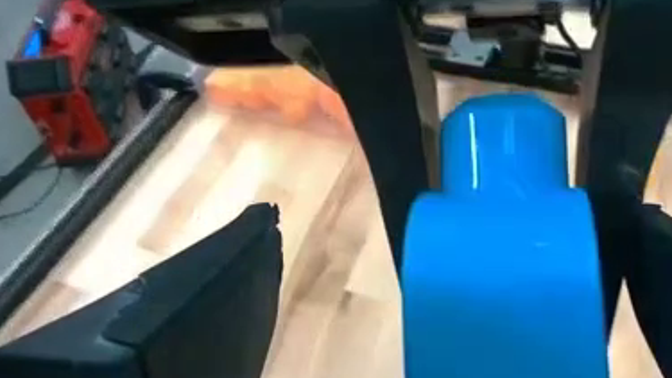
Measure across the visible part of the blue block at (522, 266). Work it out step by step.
Physical size ≈ 3.2 cm
Endpoints: (403, 271), (598, 263)
Apparent size = √((598 - 403)² + (271 - 263)²) = 195 px
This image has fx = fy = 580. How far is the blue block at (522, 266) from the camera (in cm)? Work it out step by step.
Depth = focal length × physical size / apparent size = 580 × 3.2 / 195 = 9.5 cm
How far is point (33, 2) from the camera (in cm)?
250.2
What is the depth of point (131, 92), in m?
1.98
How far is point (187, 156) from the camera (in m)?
0.65
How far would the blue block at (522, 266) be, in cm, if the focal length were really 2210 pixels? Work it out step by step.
Depth = focal length × physical size / apparent size = 2210 × 3.2 / 195 = 36.3 cm
